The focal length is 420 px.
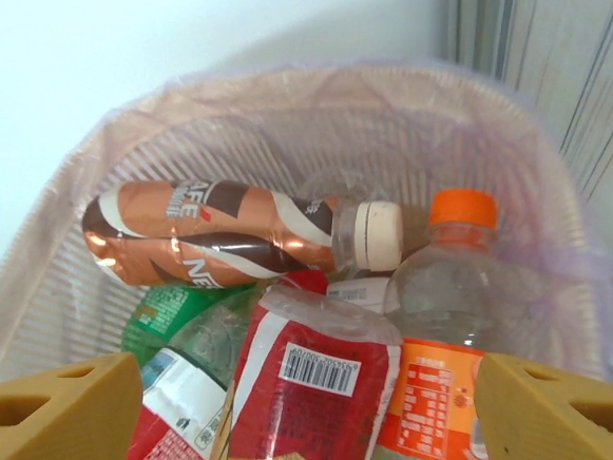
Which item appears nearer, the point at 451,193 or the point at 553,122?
the point at 451,193

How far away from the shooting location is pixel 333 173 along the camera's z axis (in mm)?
258

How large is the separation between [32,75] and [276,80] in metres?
0.284

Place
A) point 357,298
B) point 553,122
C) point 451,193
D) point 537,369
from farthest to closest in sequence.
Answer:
1. point 553,122
2. point 357,298
3. point 451,193
4. point 537,369

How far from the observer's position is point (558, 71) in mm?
347

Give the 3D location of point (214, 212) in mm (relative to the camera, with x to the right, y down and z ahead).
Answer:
(-45, -9, 204)

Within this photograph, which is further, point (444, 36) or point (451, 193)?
point (444, 36)

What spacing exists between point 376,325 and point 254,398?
5.1 cm

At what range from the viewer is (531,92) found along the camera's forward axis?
0.397 meters

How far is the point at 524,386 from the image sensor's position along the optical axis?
0.246 feet

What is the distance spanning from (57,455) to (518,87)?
0.462m

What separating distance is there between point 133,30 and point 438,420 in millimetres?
392

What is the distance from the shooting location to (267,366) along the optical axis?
0.142 meters

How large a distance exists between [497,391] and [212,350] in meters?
0.137

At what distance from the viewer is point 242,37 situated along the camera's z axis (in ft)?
1.358

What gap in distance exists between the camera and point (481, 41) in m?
0.422

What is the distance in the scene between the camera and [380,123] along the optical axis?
223mm

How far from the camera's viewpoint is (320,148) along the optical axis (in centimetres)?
26.0

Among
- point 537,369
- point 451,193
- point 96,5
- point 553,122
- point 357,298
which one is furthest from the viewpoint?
point 553,122

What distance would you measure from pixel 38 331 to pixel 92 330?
0.036 m

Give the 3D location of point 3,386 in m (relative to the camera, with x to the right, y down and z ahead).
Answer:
(-0.055, 0.028, 0.075)

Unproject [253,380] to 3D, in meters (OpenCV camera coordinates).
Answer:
(-0.018, 0.051, 0.142)

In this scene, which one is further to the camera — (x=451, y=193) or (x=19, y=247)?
(x=19, y=247)
